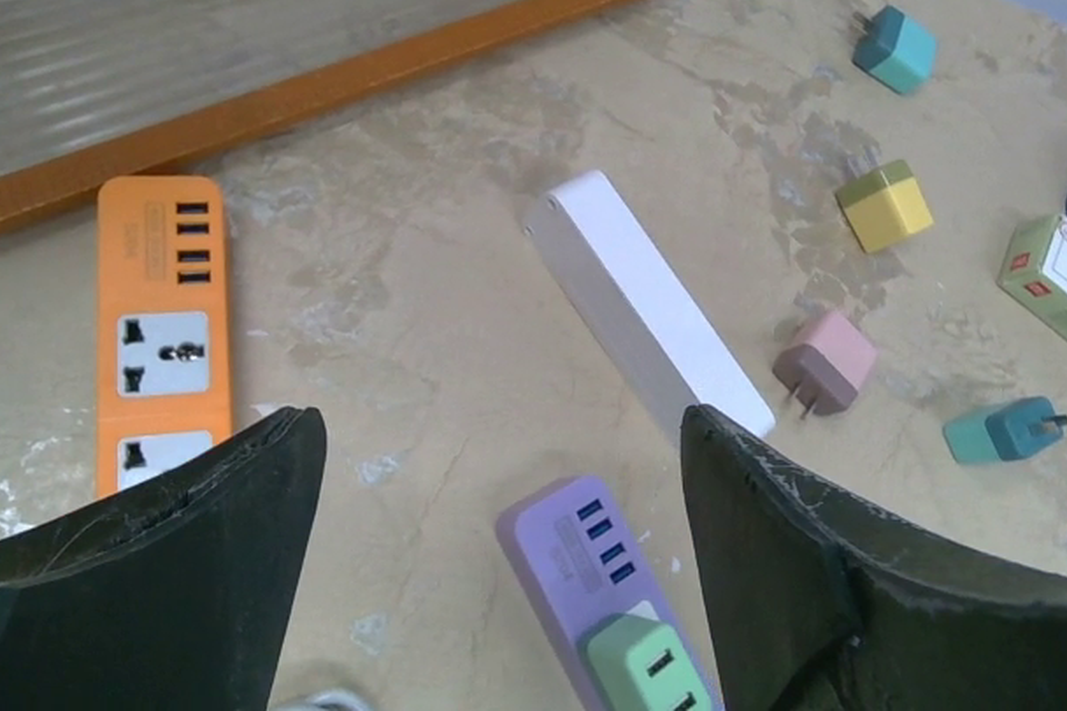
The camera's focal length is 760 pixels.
Question: Sweeping upward from the bottom border of the picture, would the universal socket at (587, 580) be reached after the white power strip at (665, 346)?
(A) yes
(B) no
Answer: (B) no

Question: Which way should a virtual pan shift the view, right or left, so that the teal plug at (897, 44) drifts toward the edge?
(A) left
(B) right
Answer: (A) left

Question: Scanning the photo from top to bottom, which of the teal plug or the universal socket would you reach first?
(A) the universal socket
(B) the teal plug
Answer: (B) the teal plug

Question: Of the two sideways gaps around the teal plug, is the gap to the left border the smaller one?
(A) no
(B) yes
Answer: (A) no

Question: If the two were slid sideways, each keeping its distance from the camera, until they overlapped in the picture, which of the universal socket or the teal plug would be on top?
(A) the teal plug
(B) the universal socket
Answer: (B) the universal socket

